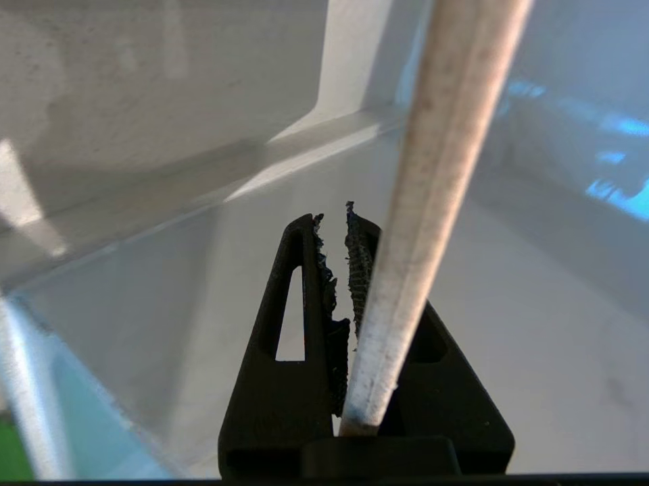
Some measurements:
distance from camera to the point at <136, 104> (centimetres): 31.6
distance between the point at <136, 104> and the point at <234, 195> (centimetres): 12.8
the point at <124, 100> compared to the point at <622, 141>, nearer: point at <124, 100>
camera depth of the point at <572, 44> (centimetres): 56.9
the point at <102, 242> camera distance (centimetres): 31.3
the point at <94, 129> depth estimate (centimetres): 29.5
